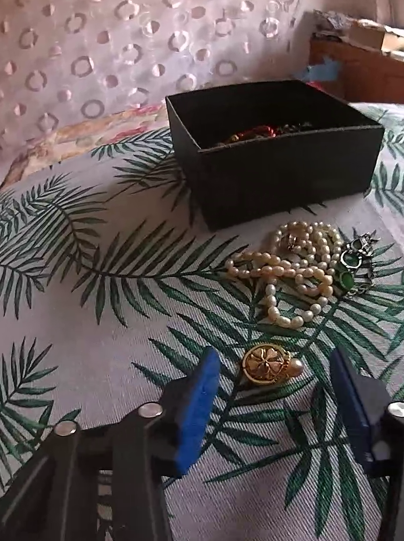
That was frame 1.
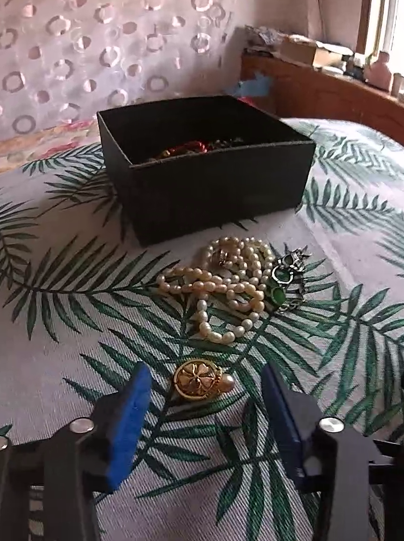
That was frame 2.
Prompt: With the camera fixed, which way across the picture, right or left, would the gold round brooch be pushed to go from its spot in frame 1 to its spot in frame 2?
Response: left

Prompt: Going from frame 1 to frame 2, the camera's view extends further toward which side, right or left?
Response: right

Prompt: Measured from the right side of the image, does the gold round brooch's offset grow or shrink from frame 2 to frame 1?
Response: shrink

